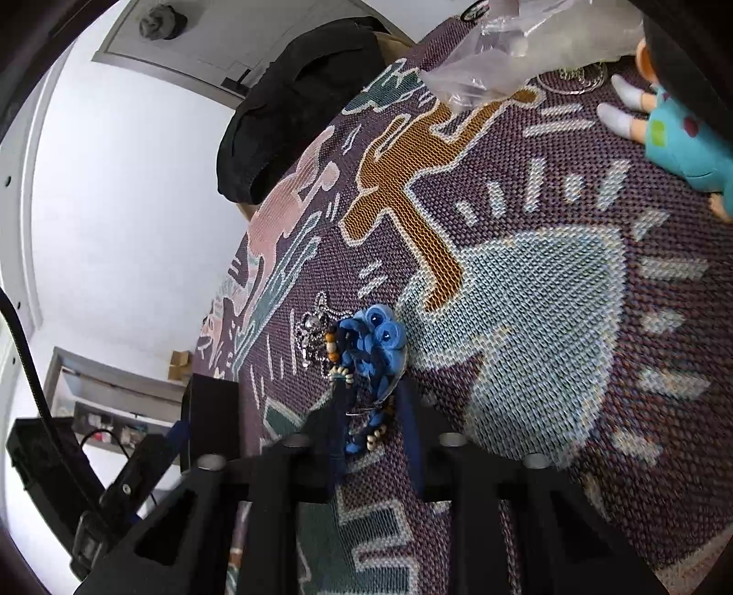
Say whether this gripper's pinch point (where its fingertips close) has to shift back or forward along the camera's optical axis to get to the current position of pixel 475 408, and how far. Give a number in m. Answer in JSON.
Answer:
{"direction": "back", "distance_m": 0.027}

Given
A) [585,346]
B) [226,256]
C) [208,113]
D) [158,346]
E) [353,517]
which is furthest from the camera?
[158,346]

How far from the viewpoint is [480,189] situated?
12.8cm

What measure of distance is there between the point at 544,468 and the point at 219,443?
0.307m

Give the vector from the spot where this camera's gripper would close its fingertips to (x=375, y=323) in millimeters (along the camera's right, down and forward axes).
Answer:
(1, -32, 8)

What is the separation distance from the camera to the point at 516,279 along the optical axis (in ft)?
0.339

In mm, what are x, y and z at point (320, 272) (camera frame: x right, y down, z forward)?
(-42, -35, 229)

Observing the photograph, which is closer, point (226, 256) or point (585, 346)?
point (585, 346)

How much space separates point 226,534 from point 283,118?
0.614m

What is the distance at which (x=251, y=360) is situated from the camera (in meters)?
0.296

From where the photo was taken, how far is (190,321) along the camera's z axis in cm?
199.6

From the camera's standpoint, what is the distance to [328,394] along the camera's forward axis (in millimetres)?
174

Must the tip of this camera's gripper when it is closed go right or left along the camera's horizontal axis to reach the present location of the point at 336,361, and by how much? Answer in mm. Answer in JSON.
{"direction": "left", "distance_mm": 19}

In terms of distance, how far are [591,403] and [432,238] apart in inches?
4.39

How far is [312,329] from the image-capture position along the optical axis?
0.202m

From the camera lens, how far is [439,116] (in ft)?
0.554

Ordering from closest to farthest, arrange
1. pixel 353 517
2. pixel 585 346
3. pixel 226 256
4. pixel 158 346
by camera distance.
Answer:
pixel 585 346, pixel 353 517, pixel 226 256, pixel 158 346

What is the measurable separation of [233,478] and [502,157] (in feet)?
0.595

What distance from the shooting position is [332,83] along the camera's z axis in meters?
0.376

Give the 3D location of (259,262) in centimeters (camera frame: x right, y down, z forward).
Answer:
(-16.0, -7.6, 37.8)

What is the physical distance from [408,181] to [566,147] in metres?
0.107

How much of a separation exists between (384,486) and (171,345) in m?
2.718

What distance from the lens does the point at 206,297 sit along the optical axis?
1.892 m

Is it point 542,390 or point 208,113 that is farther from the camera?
point 208,113

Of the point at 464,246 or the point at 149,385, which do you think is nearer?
the point at 464,246

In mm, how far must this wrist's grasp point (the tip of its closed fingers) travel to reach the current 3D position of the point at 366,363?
15

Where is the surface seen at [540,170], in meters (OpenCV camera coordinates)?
(0.080, -0.069, 0.103)
